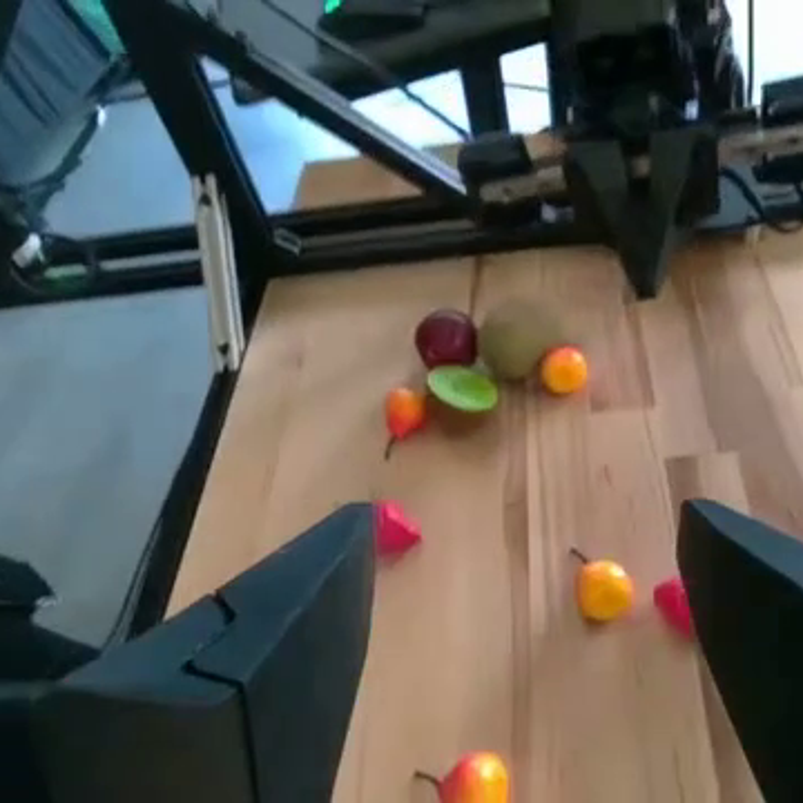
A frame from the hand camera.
Question: Before I do anything, I need to know how wide the dark red fruit is. Measure in centimeters. Just the number.
Answer: 4.3

Question: From this vantage point, how far off is the dark red fruit (centimeters)? Just the number.
Answer: 51.0

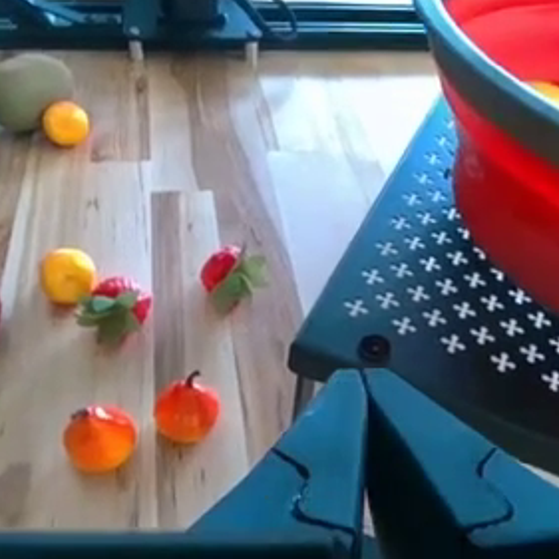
Question: Before I do anything, I need to know how wide the small orange fruit at (100, 436) is. Measure in centimeters. Just the number.
Answer: 3.3

Question: From this vantage point, how far off is the small orange fruit at (100, 436) (centimeters)? Just the number.
Answer: 28.9

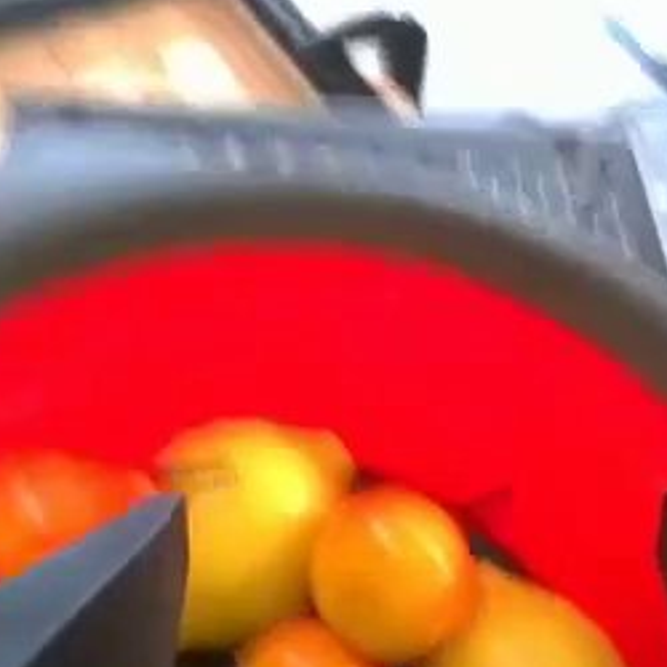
Question: Before I do anything, I need to know how wide the orange fruit at (390, 558) is. Measure in centimeters. Just the number.
Answer: 3.2

Question: From this vantage point, how far off is the orange fruit at (390, 558) (centimeters)? Just the number.
Answer: 15.7

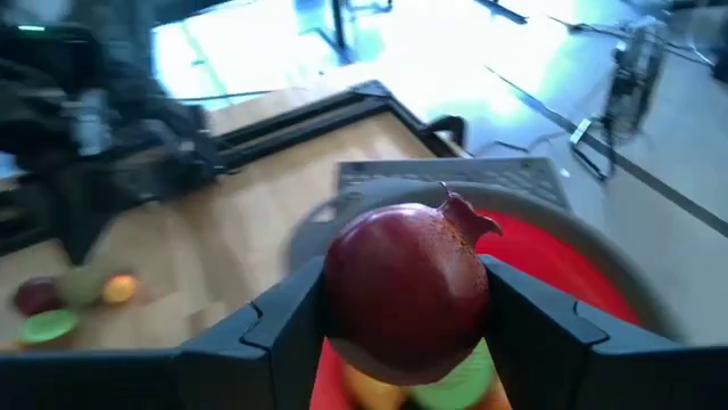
Question: Before I do anything, I need to know how wide the dark red pomegranate-like fruit at (405, 279) is. Measure in centimeters. Just the number.
Answer: 4.0

Question: From this vantage point, how far off is the dark red pomegranate-like fruit at (405, 279) (centimeters)? Just the number.
Answer: 8.2

